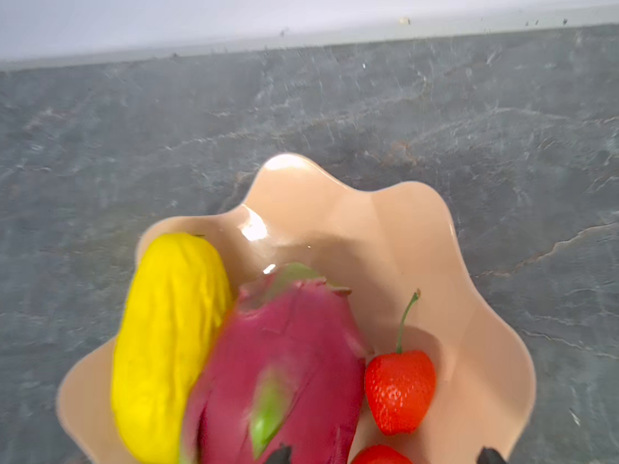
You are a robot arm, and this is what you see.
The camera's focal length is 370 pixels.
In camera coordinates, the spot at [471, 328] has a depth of 18 cm.
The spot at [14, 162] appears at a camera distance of 48 cm.
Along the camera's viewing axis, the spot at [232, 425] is 17 cm out.
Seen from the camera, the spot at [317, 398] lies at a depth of 17 cm.
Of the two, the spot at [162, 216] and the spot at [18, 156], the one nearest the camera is the spot at [162, 216].
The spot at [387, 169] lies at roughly 29 cm from the camera.
